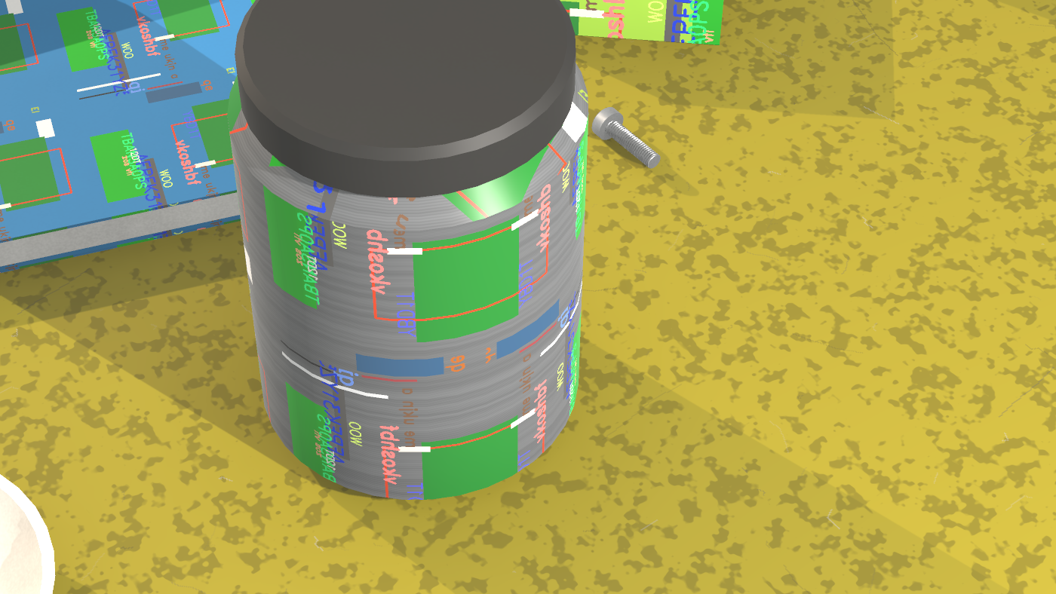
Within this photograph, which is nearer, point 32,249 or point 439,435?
point 439,435

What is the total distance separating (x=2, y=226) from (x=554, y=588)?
0.191 meters

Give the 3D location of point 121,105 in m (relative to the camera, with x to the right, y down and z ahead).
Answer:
(-0.120, -0.057, 0.640)

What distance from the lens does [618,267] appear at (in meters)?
0.613

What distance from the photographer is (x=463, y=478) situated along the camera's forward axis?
21.46 inches

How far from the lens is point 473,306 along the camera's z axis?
0.500 metres

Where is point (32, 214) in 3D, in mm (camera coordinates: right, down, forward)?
(-139, -23, 608)

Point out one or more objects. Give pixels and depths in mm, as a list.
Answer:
- bolt (615, 130): 642 mm

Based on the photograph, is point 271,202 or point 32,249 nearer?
point 271,202

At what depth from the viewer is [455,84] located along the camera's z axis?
0.481 metres

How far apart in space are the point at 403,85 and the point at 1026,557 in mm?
201

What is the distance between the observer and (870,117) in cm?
65.7

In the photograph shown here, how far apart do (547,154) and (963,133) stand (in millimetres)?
207

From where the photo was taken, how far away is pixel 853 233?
0.623 m

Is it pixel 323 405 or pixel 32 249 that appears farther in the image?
pixel 32 249

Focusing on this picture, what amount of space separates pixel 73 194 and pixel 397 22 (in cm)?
15.8

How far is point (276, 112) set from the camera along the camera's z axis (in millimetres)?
475

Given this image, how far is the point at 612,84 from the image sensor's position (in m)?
0.666
